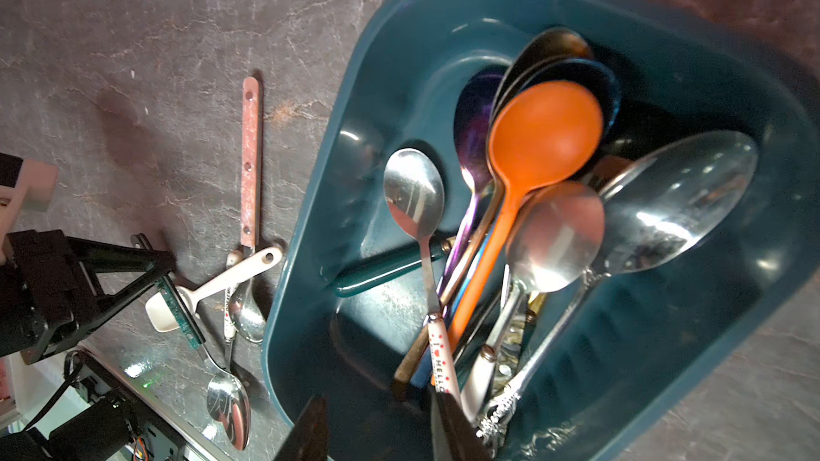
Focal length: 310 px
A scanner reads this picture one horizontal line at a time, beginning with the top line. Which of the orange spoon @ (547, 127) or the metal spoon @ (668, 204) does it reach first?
the orange spoon
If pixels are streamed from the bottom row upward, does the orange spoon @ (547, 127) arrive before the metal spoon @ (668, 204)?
no
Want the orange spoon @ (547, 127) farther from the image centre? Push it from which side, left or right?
left
